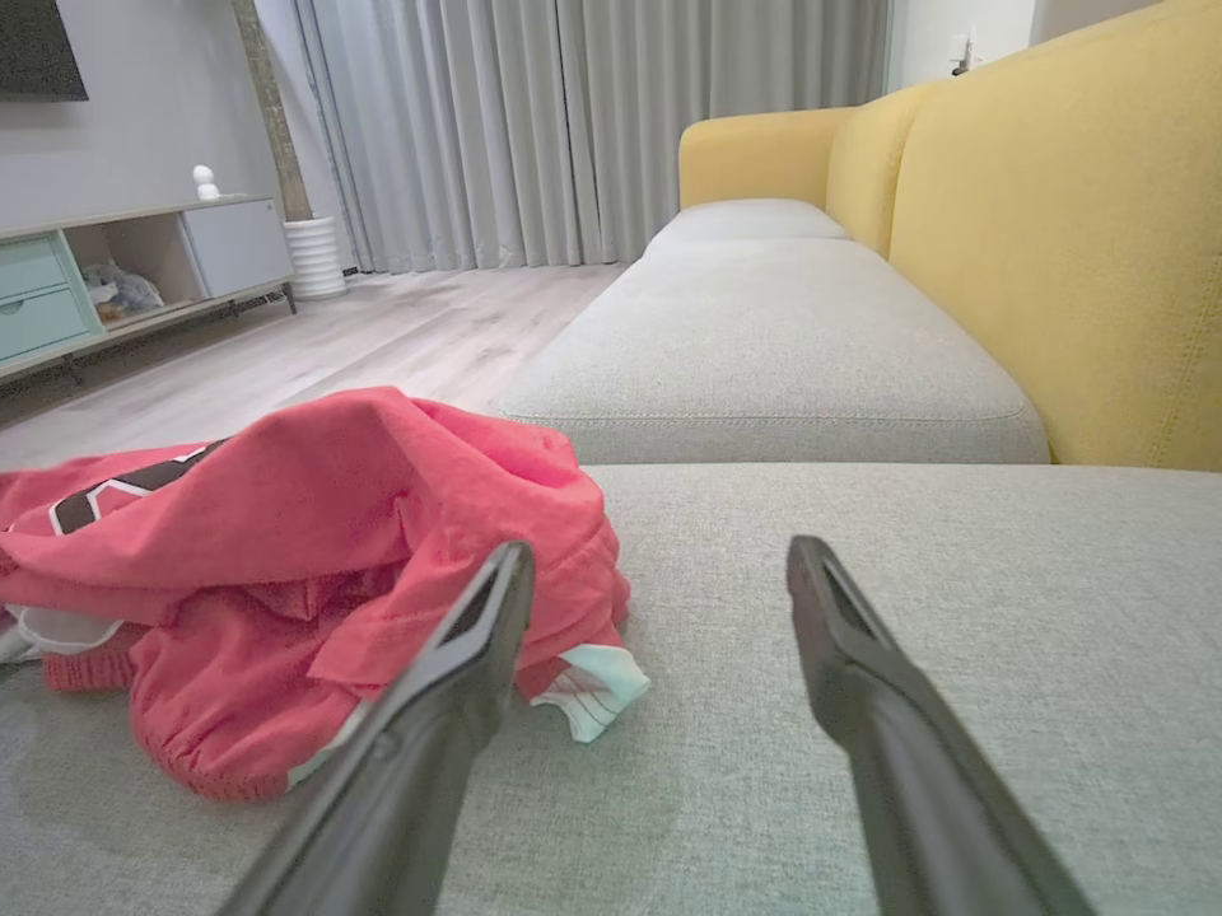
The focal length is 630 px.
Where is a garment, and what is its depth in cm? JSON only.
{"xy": [229, 574], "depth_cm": 18.8}
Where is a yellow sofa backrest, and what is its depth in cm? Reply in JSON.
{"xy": [1180, 192], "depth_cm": 44.5}
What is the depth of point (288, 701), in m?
0.186
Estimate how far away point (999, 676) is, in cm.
22.3
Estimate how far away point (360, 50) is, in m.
3.182
